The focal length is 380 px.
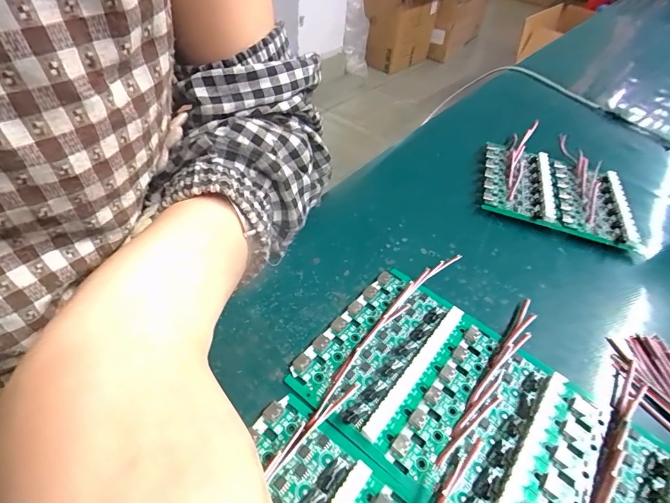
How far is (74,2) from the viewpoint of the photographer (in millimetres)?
132

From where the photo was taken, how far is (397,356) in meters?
0.21

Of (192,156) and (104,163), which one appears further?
(192,156)

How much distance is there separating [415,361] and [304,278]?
0.285ft

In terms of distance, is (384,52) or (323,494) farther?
(384,52)

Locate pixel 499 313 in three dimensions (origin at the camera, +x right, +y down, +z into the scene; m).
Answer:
(0.106, 0.040, 0.246)

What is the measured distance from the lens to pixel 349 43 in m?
2.12

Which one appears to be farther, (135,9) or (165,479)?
(135,9)

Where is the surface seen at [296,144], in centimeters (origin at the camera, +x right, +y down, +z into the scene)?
(-2.4, -6.7, 24.1)

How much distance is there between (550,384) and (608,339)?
2.63 inches

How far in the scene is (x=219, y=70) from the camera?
22.4 cm

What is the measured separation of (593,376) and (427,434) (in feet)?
0.36

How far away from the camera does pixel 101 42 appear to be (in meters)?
0.14

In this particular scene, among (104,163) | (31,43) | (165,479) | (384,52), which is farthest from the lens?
(384,52)

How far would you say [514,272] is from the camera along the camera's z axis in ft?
0.88

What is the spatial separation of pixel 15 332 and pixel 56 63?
11.5cm

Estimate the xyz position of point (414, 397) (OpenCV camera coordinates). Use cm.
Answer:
(4.1, 7.6, 20.0)

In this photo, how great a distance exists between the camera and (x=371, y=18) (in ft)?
6.73

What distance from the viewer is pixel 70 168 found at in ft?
0.50

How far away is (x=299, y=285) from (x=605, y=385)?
18.7cm

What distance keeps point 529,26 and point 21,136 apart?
2.11 meters

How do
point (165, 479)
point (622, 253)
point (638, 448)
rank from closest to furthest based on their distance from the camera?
point (165, 479)
point (638, 448)
point (622, 253)

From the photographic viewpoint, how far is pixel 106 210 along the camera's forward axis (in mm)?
179
